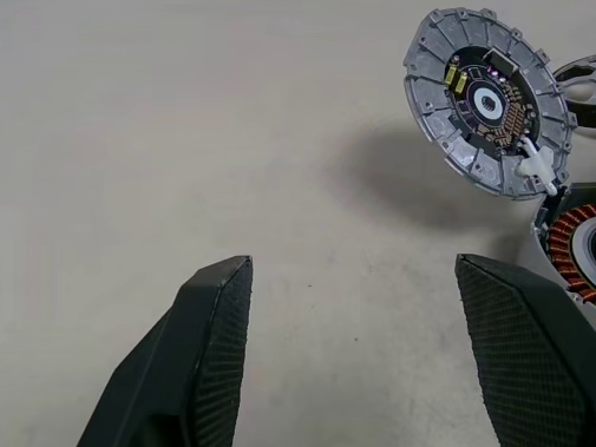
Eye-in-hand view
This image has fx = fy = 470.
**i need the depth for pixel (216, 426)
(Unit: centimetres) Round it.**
7 centimetres

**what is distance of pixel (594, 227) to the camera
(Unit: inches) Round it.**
7 inches

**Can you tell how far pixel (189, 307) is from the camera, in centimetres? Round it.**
7 centimetres

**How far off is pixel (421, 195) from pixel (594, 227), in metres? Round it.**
0.08 metres

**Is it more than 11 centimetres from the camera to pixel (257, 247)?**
Yes

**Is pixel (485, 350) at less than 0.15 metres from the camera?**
Yes

